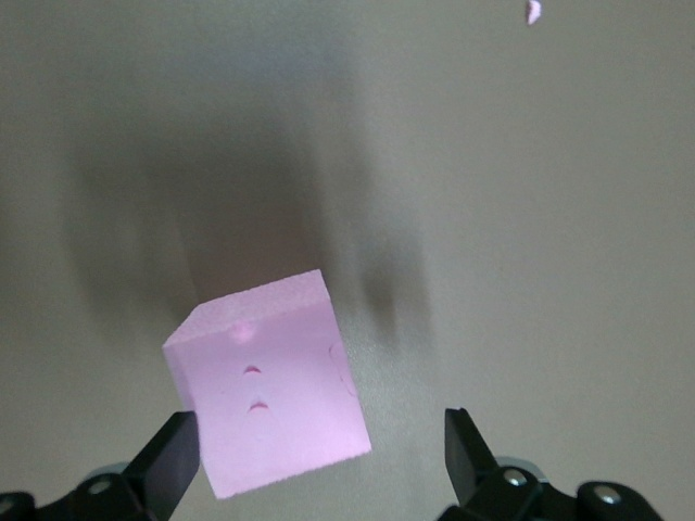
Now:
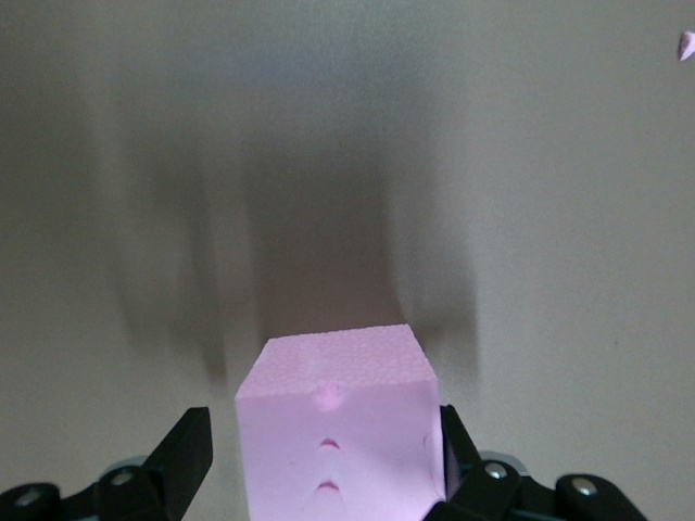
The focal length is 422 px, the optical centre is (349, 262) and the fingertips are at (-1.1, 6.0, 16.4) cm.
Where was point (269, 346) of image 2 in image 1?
[198, 309]
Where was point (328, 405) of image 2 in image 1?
[244, 338]
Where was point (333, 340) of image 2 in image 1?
[253, 293]
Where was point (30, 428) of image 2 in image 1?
out of view
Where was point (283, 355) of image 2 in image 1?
[208, 311]
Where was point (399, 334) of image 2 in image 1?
[309, 277]
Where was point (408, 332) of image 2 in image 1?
[317, 274]
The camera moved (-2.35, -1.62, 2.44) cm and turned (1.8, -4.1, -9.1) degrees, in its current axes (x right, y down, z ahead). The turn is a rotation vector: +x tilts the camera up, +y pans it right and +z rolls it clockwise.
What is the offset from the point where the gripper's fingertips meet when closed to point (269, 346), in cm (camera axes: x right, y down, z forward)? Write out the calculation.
Same point in image 1: (198, 309)
Lens distortion: small
With the camera's turn undone = (198, 309) rotated by (-1.8, 4.1, 9.1) degrees = (224, 300)
Disparity in y = 300 - 346 = -46 px
Pixels from centre = 300 - 262 = 38 px
Depth = (focal length * move down - pixels from centre * move ahead) / disparity = (422 * (-1.62) - 38 * 2.44) / (-46) = (-683.64 - 92.72) / (-46) = -776.36 / (-46) = 16.9 cm
Right of the camera = (x - centre x) * depth / focal length = (269 - 349) * 16.9 / 422 = -3.2 cm
Down from the camera = (y - centre y) * depth / focal length = (346 - 262) * 16.9 / 422 = 3.4 cm
Offset = (right, down, depth) - fingertips = (-3.2, 3.4, 16.9) - (-1.1, 6.0, 16.4) = (-2.1, -2.6, 0.5) cm
Between the fingers? no
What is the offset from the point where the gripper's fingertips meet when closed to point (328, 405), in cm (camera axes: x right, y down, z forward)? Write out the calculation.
Same point in image 1: (244, 338)
Lens distortion: small
With the camera's turn undone = (244, 338) rotated by (-1.8, 4.1, 9.1) degrees = (263, 335)
Disparity in y = 335 - 405 = -70 px
Pixels from centre = 335 - 262 = 73 px
Depth = (focal length * move down - pixels from centre * move ahead) / disparity = (422 * (-1.62) - 73 * 2.44) / (-70) = (-683.64 - 178.12) / (-70) = -861.76 / (-70) = 12.3 cm
Right of the camera = (x - centre x) * depth / focal length = (328 - 349) * 12.3 / 422 = -0.6 cm
Down from the camera = (y - centre y) * depth / focal length = (405 - 262) * 12.3 / 422 = 4.2 cm
Offset = (right, down, depth) - fingertips = (-0.6, 4.2, 12.3) - (-1.1, 6.0, 16.4) = (0.5, -1.8, -4.1) cm
Between the fingers? no
